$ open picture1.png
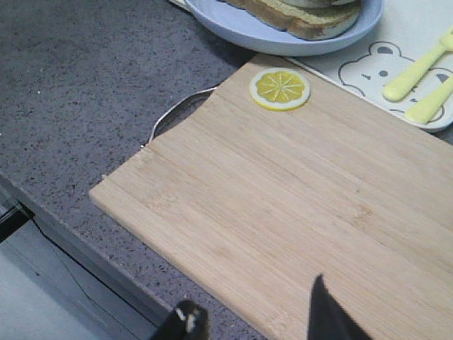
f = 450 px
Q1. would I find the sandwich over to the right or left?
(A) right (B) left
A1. A

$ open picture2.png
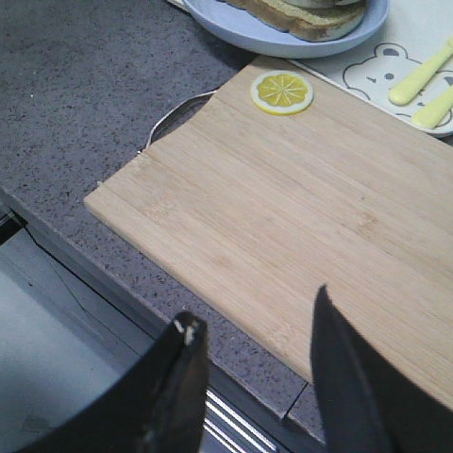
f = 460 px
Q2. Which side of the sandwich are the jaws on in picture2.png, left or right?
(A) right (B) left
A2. B

